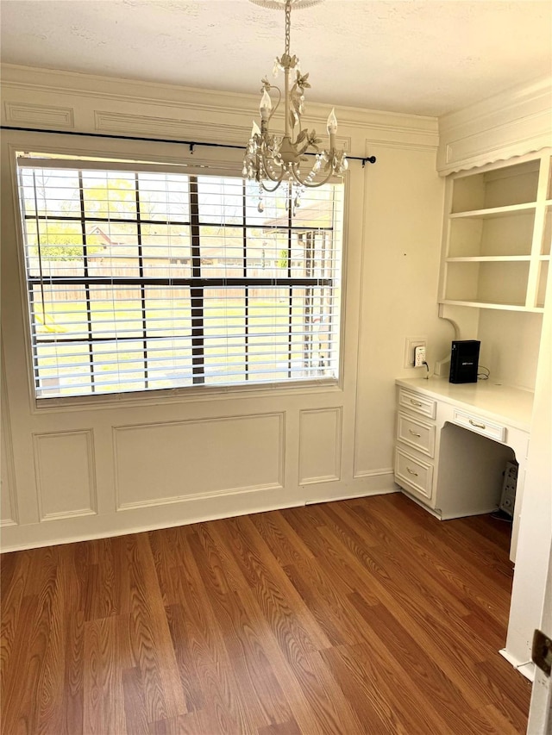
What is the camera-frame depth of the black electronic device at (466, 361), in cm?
336.3
